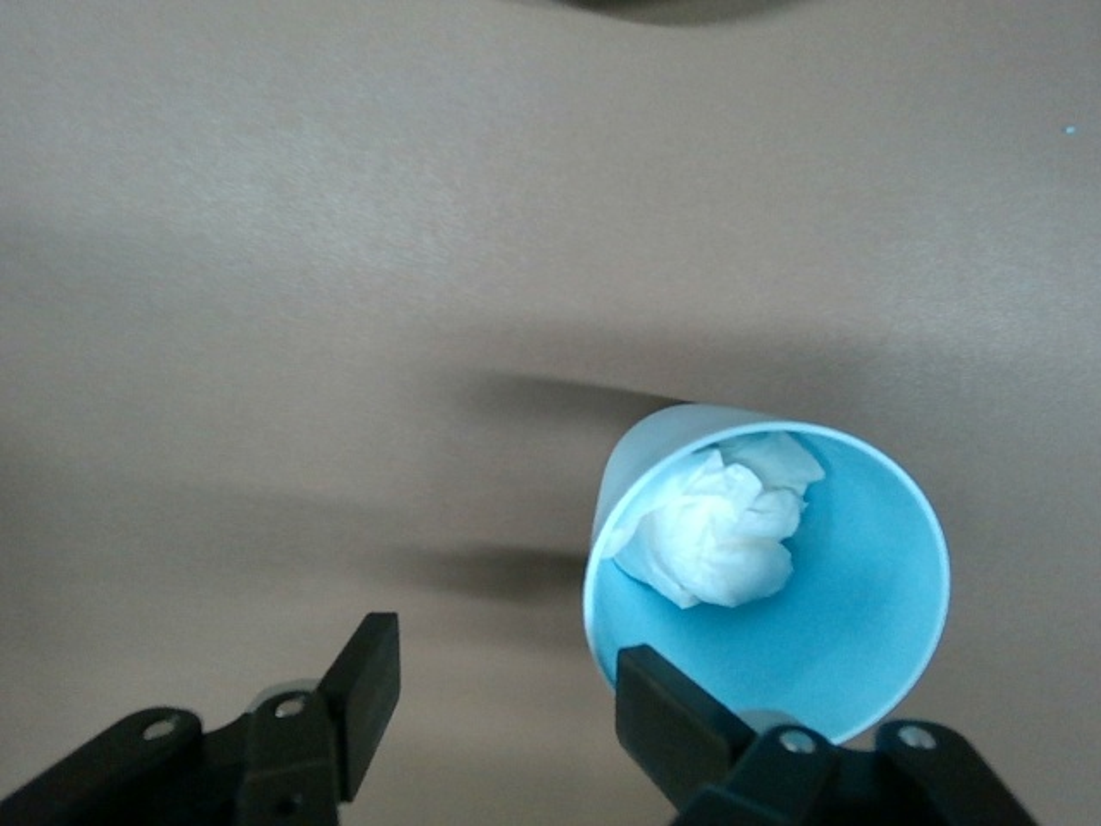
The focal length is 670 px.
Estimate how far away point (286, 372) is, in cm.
21.0
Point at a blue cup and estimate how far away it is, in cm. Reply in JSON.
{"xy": [828, 653], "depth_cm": 16.4}
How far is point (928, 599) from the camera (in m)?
0.15
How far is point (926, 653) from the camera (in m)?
0.14
